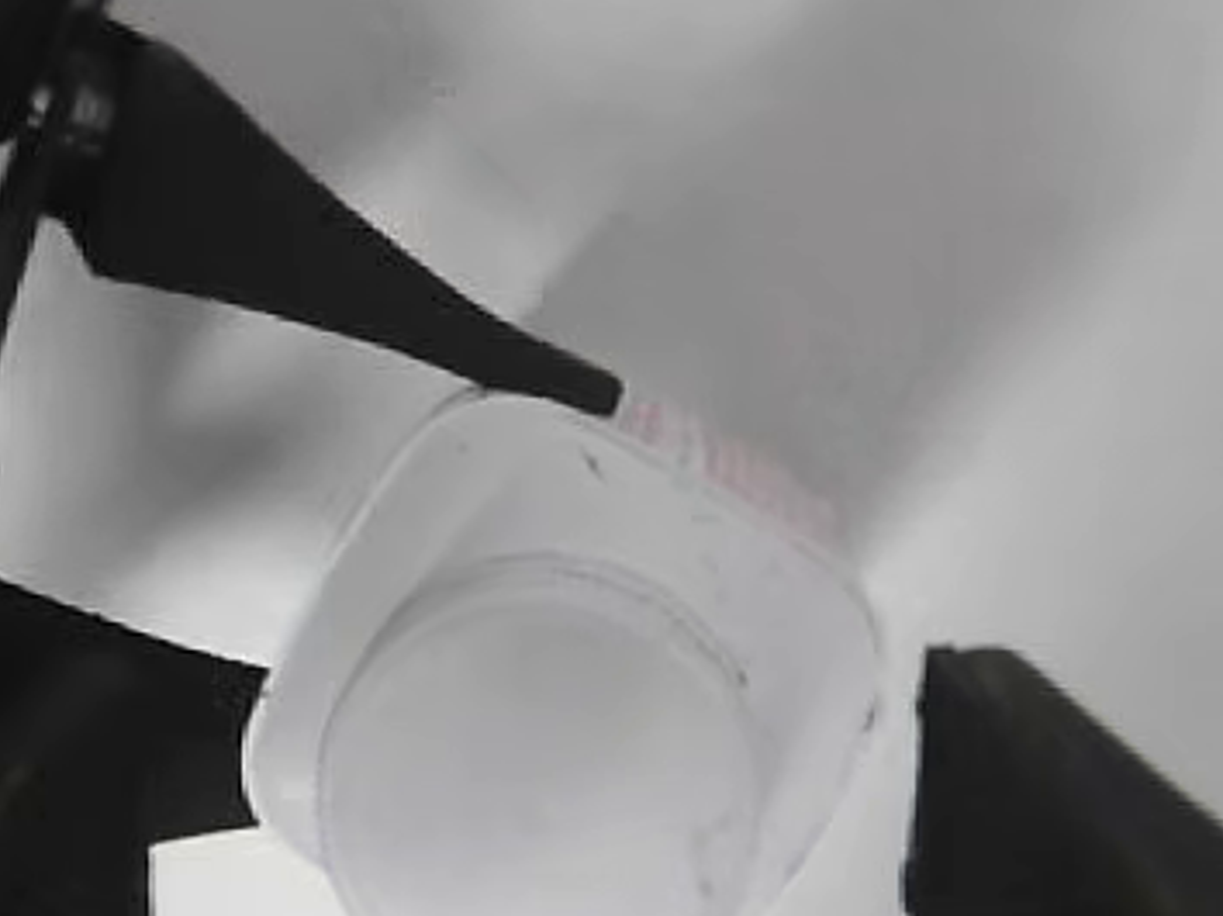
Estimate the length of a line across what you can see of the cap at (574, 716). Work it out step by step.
Real size ≈ 5.8 cm
Edges: (325, 577), (810, 849)
Size in the image = √((810 − 325)² + (849 − 577)²) = 556 px
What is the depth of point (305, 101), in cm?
27.5
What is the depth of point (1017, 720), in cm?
10.4
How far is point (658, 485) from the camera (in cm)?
17.7
